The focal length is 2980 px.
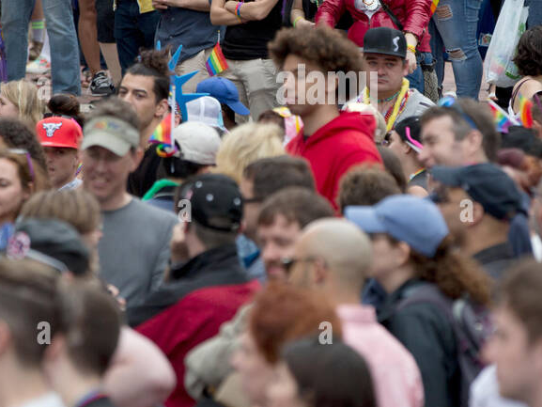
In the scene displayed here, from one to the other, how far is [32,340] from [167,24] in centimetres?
1138

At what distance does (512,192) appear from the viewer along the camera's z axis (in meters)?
9.98

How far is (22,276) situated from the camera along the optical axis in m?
7.51

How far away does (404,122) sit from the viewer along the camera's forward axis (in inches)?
582

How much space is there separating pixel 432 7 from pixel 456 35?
5.44ft

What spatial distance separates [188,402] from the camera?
30.9 ft

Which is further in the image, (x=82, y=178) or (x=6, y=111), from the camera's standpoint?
(x=6, y=111)

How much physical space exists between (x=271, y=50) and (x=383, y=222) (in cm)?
385

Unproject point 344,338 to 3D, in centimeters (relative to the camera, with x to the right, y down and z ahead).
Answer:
(20, 37, 811)

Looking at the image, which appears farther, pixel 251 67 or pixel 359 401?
pixel 251 67

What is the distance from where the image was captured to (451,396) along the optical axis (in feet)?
28.2

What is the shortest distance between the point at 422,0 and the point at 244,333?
903 cm

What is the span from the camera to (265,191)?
10418mm

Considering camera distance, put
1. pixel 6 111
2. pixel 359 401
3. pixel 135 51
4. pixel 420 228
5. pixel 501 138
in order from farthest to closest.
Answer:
pixel 135 51, pixel 6 111, pixel 501 138, pixel 420 228, pixel 359 401

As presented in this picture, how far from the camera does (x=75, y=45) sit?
65.8ft

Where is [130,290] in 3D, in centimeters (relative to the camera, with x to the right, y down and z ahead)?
(-51, 32, 1090)

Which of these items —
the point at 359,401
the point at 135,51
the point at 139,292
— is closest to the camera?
the point at 359,401

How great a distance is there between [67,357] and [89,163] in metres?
4.03

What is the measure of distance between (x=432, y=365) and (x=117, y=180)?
3.23 m

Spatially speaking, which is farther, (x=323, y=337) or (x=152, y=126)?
(x=152, y=126)

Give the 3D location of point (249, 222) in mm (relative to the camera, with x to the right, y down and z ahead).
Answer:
(-75, 66, 10437)

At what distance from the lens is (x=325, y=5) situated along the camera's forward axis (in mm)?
17100

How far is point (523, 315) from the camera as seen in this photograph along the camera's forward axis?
7.24m
